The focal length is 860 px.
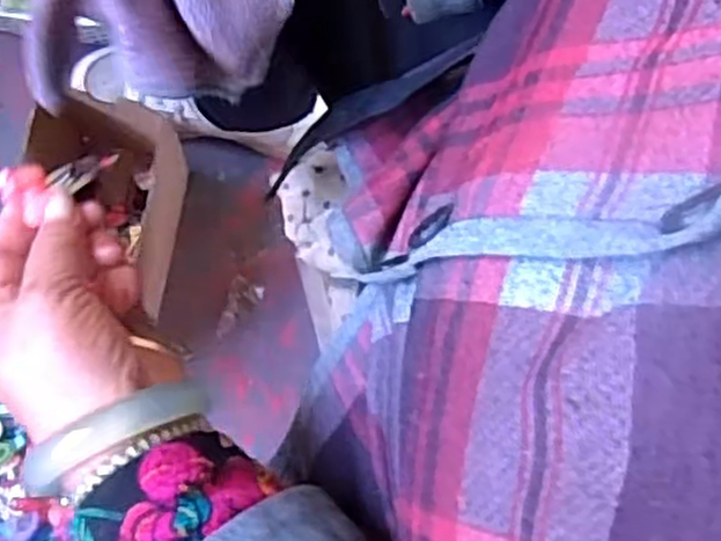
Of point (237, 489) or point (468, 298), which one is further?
point (237, 489)

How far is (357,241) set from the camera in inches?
12.74

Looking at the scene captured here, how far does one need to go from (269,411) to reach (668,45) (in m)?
0.61

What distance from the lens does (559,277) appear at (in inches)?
8.01

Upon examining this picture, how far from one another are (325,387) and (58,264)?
0.12m

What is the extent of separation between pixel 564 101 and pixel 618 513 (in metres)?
0.10

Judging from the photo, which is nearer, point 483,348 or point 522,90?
point 483,348

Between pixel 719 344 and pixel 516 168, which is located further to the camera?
pixel 516 168

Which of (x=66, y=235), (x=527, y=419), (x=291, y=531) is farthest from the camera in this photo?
(x=66, y=235)

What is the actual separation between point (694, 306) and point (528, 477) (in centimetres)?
5.1

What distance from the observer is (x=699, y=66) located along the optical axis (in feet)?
0.63

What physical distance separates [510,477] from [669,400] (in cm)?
4.1

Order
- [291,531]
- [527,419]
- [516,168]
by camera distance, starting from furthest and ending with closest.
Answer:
[291,531] > [516,168] > [527,419]

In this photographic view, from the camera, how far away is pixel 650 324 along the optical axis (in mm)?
177

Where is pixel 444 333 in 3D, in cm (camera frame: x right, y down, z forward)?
(2.1, 1.6, 23.1)

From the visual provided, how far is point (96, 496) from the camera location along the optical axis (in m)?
0.29

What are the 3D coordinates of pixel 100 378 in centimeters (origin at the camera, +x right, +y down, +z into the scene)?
(-9.2, 3.8, 30.2)

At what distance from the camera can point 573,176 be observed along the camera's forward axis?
0.682ft

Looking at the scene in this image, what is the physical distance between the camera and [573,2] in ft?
0.78

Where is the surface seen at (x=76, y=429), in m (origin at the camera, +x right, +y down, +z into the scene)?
(-0.099, 0.055, 0.298)

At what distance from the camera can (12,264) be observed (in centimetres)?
35.0

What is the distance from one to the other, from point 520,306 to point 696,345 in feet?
0.15

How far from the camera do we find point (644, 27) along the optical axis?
215mm
